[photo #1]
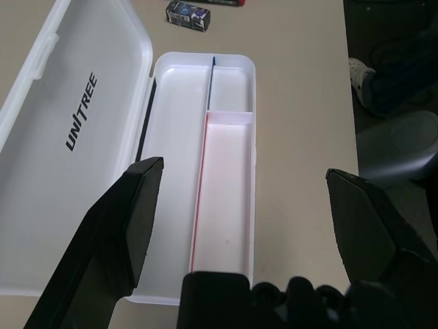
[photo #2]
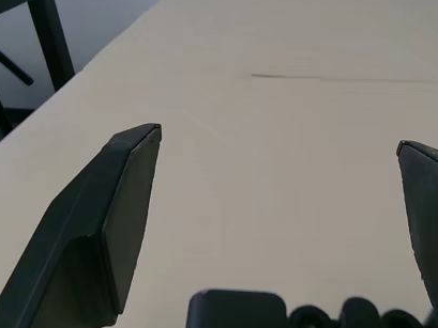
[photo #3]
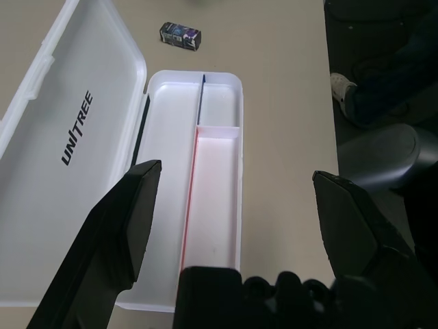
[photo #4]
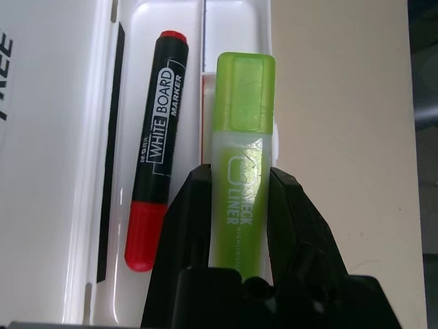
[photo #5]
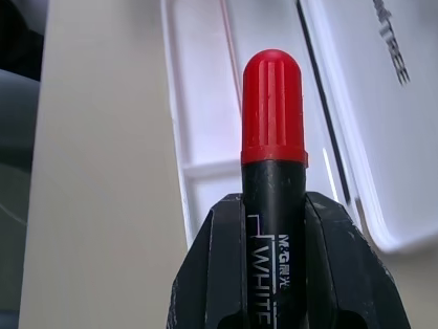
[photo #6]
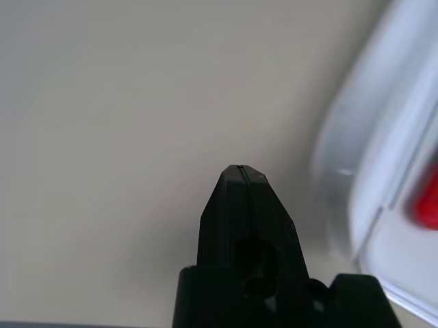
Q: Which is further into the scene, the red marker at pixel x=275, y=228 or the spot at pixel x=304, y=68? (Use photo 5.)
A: The spot at pixel x=304, y=68 is the farther one.
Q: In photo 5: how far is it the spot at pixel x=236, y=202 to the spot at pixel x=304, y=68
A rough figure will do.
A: ~16 cm
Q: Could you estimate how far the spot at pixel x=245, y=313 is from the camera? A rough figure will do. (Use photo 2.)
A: That's 6 cm.
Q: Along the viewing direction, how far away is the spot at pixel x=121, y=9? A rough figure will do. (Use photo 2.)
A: The spot at pixel x=121, y=9 sits about 122 cm away.
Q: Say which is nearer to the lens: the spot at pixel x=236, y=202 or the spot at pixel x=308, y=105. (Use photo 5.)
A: Looks like the spot at pixel x=236, y=202.
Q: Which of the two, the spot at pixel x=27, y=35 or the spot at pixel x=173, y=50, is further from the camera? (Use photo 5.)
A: The spot at pixel x=27, y=35 is the more distant one.
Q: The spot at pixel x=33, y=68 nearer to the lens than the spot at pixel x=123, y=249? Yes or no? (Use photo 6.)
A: no
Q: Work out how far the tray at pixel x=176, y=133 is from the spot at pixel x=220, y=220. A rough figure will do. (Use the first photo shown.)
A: ~8 cm
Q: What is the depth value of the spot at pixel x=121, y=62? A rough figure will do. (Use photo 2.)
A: That's 48 cm.
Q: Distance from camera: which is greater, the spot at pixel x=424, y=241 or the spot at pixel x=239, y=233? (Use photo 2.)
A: The spot at pixel x=239, y=233, by depth.
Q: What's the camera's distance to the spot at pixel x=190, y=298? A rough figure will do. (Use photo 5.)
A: I'd estimate 8 cm.
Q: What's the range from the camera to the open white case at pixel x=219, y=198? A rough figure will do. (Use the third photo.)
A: 21 cm or so.
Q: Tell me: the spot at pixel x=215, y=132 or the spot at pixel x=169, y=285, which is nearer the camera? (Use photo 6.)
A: The spot at pixel x=169, y=285 is nearer.
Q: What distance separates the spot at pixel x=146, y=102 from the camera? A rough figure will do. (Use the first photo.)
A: Around 24 cm.
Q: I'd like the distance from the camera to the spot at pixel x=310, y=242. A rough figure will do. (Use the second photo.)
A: About 23 cm.
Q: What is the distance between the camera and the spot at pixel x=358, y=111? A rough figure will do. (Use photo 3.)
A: Around 99 cm.
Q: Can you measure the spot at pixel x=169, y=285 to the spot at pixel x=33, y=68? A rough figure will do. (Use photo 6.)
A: 23 cm or so.
